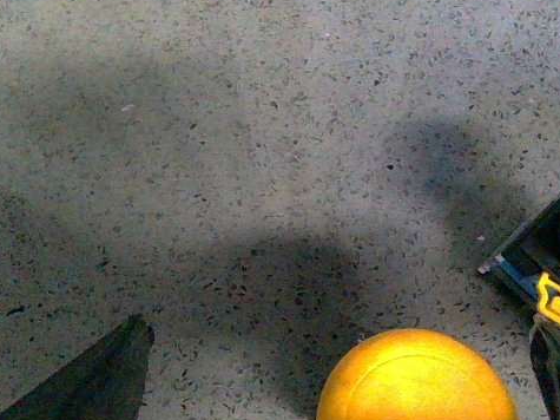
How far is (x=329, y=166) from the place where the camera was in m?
0.187

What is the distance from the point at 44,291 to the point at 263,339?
0.084 m

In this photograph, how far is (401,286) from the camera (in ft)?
0.543

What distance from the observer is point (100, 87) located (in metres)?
0.210

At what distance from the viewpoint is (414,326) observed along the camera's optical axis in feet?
0.526

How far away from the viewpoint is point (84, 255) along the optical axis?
0.587ft

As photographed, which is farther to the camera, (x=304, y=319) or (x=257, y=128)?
(x=257, y=128)

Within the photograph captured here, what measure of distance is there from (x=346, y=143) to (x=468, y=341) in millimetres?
88

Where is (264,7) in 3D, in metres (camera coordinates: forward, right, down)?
(0.222, -0.007, -0.093)

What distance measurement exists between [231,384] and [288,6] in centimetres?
16.7

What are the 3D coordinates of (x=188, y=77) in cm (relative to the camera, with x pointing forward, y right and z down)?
(20.9, -4.0, -5.8)

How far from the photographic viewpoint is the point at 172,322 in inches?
6.56

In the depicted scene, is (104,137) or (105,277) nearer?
(105,277)

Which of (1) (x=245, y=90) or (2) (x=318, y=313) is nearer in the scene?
(2) (x=318, y=313)

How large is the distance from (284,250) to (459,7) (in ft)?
0.460

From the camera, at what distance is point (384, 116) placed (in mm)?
195

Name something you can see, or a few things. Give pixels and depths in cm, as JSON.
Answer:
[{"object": "push button", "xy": [419, 417], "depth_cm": 8.1}]

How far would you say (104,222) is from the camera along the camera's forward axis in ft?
0.603
